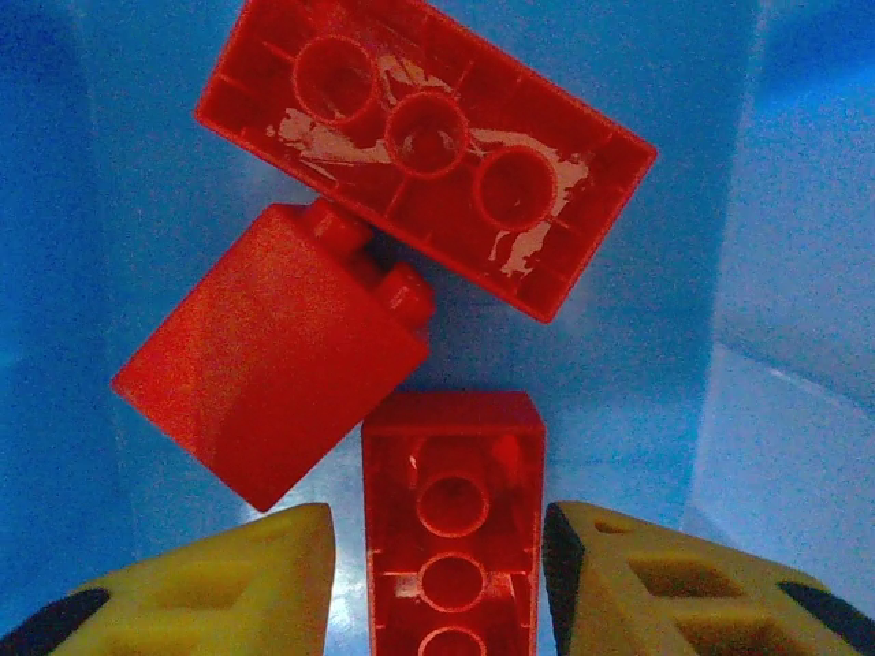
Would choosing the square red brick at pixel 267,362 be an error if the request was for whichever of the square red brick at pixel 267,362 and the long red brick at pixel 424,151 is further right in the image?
yes
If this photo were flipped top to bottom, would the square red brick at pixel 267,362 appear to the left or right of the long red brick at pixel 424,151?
left
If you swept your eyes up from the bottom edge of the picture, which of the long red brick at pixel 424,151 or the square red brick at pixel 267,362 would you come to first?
the square red brick
